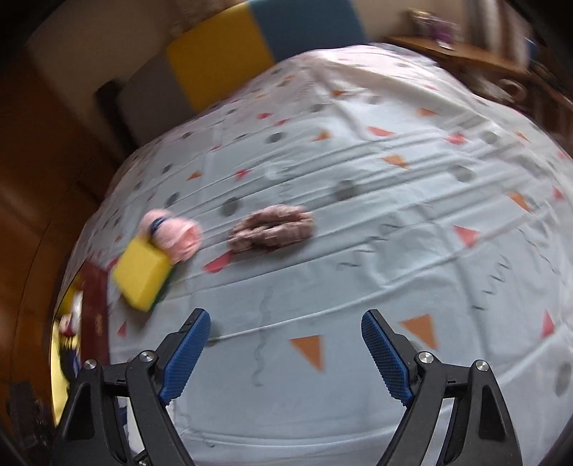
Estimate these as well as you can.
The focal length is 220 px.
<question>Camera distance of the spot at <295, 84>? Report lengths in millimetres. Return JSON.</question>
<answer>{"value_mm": 384}</answer>
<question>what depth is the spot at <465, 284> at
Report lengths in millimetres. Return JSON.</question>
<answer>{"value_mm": 130}</answer>
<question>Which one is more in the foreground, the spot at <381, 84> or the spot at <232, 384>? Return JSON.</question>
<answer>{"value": "spot at <232, 384>"}</answer>
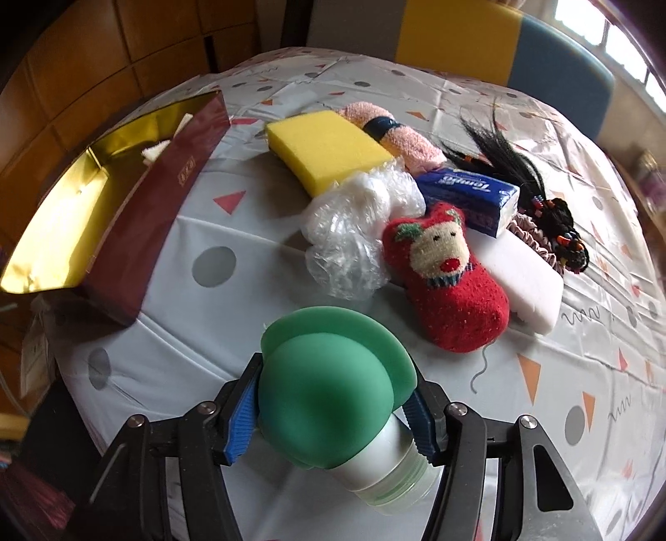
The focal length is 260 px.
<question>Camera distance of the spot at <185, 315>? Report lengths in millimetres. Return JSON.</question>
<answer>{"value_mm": 140}</answer>
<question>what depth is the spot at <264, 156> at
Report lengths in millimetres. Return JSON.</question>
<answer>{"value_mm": 215}</answer>
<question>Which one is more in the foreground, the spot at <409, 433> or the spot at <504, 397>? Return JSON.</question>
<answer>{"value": "spot at <409, 433>"}</answer>
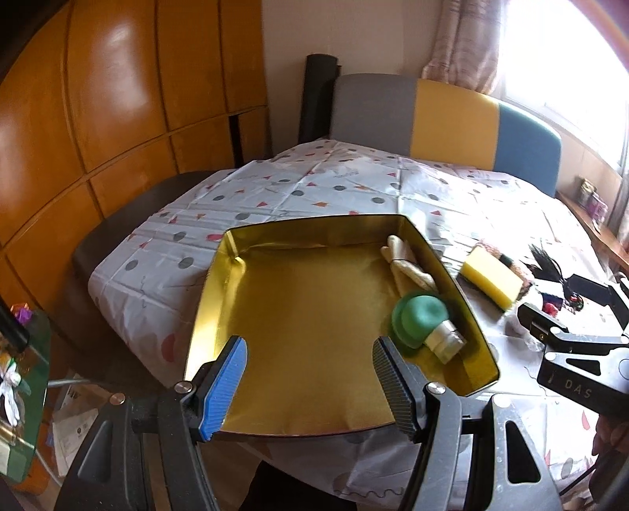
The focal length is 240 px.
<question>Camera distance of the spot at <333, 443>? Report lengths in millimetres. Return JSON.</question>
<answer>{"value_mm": 180}</answer>
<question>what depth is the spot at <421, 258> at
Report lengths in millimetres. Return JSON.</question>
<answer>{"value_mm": 308}</answer>
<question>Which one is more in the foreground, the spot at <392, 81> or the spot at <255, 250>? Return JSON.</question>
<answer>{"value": "spot at <255, 250>"}</answer>
